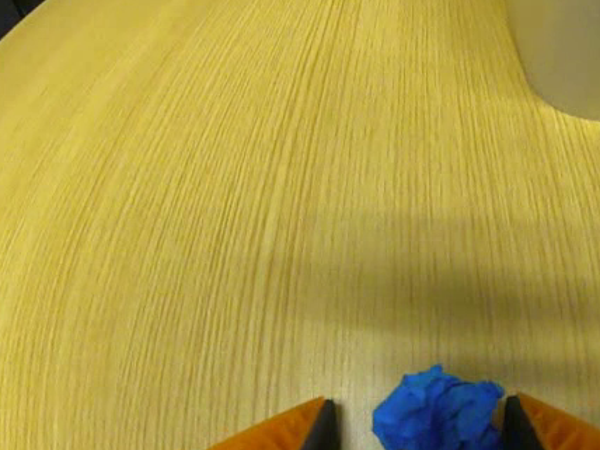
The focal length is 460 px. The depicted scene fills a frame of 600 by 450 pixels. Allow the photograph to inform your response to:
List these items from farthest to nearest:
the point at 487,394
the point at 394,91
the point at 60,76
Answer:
the point at 60,76 → the point at 394,91 → the point at 487,394

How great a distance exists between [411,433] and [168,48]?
290 mm

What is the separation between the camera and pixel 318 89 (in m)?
0.224

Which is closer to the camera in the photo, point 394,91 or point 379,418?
point 379,418

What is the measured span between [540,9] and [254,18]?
7.51 inches

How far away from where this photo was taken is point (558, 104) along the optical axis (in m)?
0.184

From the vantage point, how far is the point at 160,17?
314 millimetres

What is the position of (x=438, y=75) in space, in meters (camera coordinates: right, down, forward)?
(0.069, -0.090, 0.216)

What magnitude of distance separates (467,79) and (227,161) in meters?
0.130

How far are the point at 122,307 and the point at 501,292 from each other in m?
0.150

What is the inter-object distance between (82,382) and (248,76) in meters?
0.193

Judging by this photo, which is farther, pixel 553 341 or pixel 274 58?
pixel 274 58

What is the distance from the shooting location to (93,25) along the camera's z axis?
33.9 cm

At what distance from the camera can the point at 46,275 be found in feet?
0.632

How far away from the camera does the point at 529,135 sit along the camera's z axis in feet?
0.598

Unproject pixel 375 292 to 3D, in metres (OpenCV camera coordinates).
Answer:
(0.026, 0.027, 0.157)

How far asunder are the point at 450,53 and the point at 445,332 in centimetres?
17.5

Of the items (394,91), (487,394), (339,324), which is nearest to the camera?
(487,394)

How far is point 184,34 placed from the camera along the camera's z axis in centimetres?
28.7

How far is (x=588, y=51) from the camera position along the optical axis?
5.89 inches

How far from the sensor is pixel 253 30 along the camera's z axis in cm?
27.2

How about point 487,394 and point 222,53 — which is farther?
point 222,53

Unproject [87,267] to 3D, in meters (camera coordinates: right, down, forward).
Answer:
(-0.099, 0.021, 0.190)
